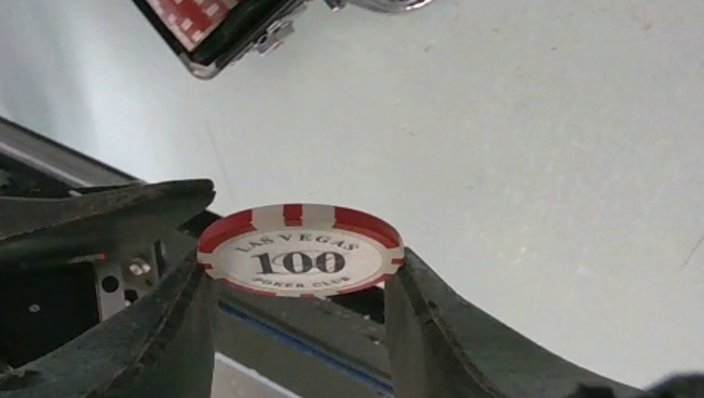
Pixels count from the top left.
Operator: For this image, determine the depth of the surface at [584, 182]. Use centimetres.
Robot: 28.9
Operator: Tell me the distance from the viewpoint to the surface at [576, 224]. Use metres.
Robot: 0.303
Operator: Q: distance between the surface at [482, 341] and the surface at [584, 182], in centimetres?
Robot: 21.8
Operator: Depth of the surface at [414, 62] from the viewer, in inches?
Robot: 11.5
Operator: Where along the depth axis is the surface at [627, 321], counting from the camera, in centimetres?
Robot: 32.1
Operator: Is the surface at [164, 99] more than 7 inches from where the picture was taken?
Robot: Yes.
